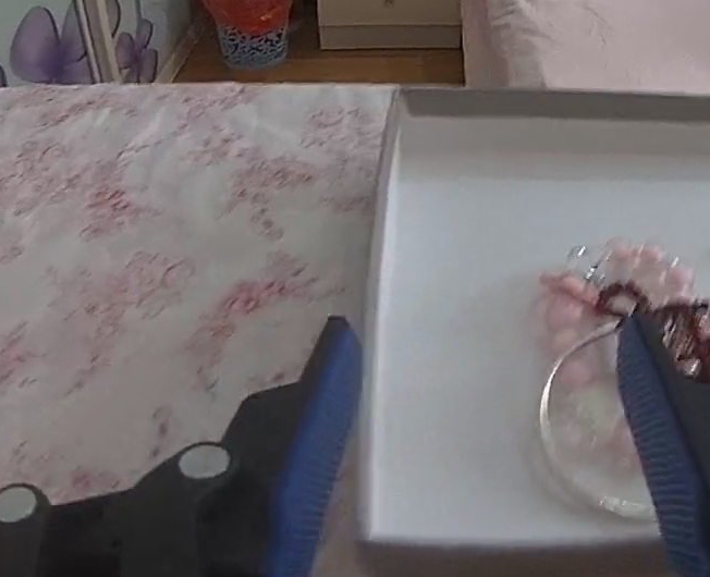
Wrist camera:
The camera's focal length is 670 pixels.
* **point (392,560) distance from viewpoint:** 16 cm.
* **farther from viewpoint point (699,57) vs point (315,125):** Point (699,57).
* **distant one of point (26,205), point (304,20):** Point (304,20).
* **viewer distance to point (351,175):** 30 cm.
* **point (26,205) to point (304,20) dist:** 183 cm.
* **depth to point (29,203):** 31 cm.
